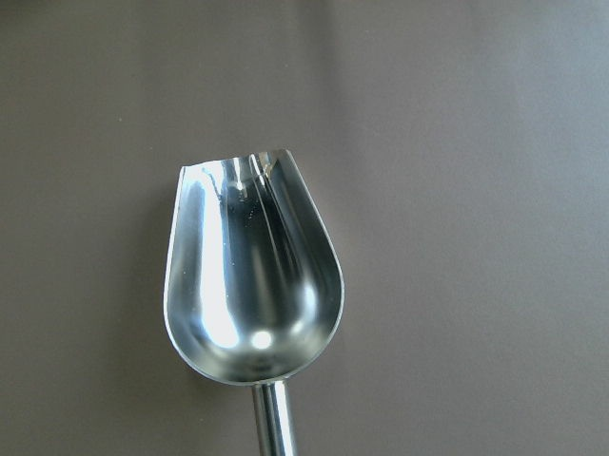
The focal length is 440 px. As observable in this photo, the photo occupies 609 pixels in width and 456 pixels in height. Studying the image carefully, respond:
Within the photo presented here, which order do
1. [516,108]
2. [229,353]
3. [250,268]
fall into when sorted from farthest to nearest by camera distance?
[516,108]
[250,268]
[229,353]

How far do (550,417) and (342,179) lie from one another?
0.189 metres

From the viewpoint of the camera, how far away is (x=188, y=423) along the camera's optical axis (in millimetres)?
260

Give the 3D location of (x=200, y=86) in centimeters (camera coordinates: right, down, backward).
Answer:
(-7.3, -9.7, -30.6)

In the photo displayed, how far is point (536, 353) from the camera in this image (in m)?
0.264

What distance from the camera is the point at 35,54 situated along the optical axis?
1.034ft

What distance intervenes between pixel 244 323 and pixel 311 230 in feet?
0.218

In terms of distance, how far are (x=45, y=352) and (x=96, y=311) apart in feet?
0.127

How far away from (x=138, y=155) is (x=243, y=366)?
159 mm

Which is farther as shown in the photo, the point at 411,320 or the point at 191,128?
the point at 191,128

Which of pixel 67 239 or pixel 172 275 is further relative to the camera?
pixel 67 239

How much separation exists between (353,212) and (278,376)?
0.378 ft

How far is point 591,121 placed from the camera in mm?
295

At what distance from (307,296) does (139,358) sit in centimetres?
11.1

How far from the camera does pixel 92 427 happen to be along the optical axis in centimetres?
26.0

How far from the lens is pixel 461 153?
0.958 feet

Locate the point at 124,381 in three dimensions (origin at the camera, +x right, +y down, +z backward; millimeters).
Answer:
(-110, 94, -266)

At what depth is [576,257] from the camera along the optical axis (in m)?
0.275

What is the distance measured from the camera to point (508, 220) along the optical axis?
0.281 meters

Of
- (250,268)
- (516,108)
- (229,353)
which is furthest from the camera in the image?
(516,108)

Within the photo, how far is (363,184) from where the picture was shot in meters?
0.289

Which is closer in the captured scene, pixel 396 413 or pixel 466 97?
pixel 396 413

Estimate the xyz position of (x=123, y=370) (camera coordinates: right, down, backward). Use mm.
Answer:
(-111, 88, -267)
